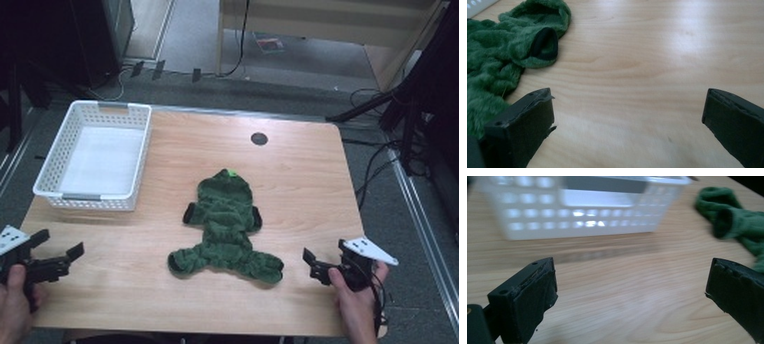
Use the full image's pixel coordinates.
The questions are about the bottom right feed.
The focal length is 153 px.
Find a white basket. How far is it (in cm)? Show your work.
Pixel: (572, 208)
Opposite edges: (493, 208), (667, 208)
Size in the image = 667 - 493 = 174 px
Real size: about 19.1 cm
Depth = focal length * real size / size in the image = 153 * 19.1 / 174 = 16.8 cm
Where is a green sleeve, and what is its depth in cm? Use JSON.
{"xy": [736, 221], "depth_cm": 25.4}
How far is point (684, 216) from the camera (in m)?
0.299
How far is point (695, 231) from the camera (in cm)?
27.2
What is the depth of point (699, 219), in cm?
30.6
